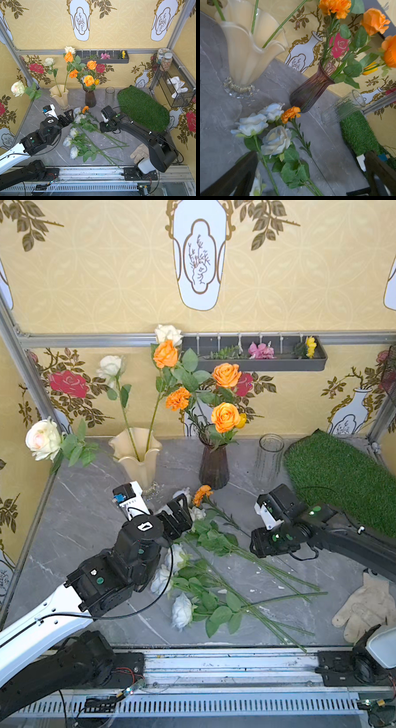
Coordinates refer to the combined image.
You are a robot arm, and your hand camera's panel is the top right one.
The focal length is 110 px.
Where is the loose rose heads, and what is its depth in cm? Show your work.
Location: (276, 140)
Opposite edges: (267, 134), (284, 149)
Span in the image = sqrt((284 - 267)**2 + (149 - 134)**2) = 23 px
True span ~ 5.7 cm
Distance = focal length * true span / span in the image = 110 * 5.7 / 23 = 27.3 cm
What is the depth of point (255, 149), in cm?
30.4
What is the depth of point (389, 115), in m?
0.769
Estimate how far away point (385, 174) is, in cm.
7.0
